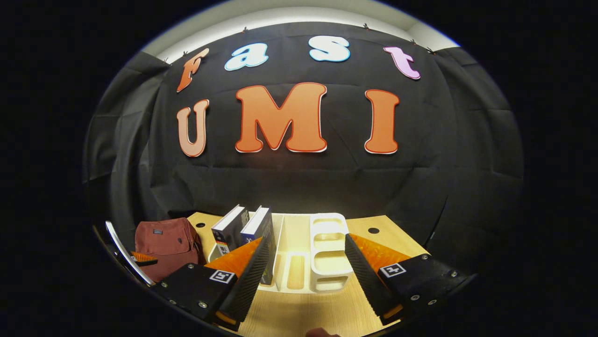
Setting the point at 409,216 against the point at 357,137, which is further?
the point at 409,216

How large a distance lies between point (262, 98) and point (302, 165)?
0.337m

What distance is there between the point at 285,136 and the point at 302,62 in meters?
0.390

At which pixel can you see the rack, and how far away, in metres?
(327,248), 0.314 metres

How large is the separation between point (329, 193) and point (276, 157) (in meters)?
0.280

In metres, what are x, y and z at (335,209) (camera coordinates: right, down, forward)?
(0.167, 0.200, 0.674)

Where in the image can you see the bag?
(163,243)

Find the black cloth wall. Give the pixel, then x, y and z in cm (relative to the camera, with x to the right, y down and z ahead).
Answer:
[299, 182], at (-0.2, 4.8, 60.8)

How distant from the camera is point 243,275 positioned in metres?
0.072

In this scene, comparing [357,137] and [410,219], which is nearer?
[357,137]

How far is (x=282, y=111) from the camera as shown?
50.9cm

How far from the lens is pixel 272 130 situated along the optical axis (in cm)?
53.2

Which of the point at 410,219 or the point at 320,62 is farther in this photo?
the point at 410,219

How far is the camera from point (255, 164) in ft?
1.920

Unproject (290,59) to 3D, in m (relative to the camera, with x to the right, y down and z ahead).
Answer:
(-0.042, -0.561, 0.478)

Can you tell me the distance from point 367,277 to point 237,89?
72.9 cm

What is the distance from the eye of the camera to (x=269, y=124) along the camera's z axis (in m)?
0.526

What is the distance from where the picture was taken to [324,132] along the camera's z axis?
0.527 metres

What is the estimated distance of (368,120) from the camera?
1.673 ft

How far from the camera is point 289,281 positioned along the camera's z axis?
0.321m
